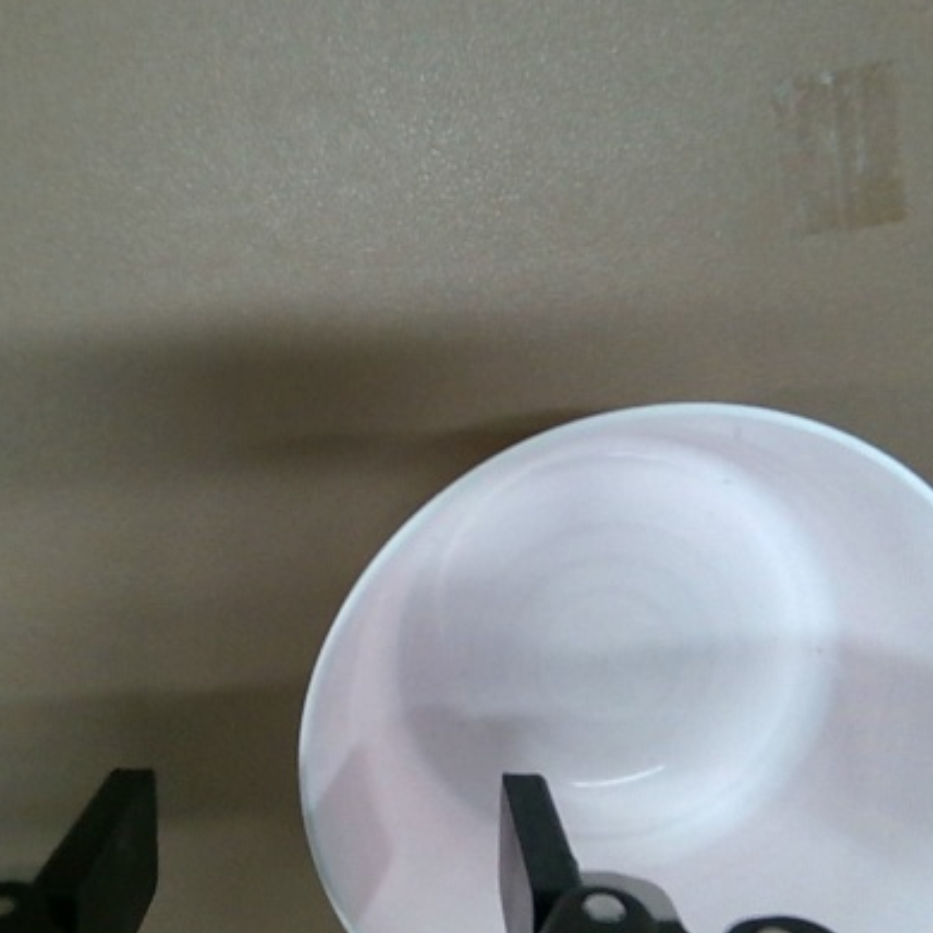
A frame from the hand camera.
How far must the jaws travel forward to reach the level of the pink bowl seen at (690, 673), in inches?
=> I'd say 1.1 in.
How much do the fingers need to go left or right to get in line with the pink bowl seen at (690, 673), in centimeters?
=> Just about 7.3 cm to the right.
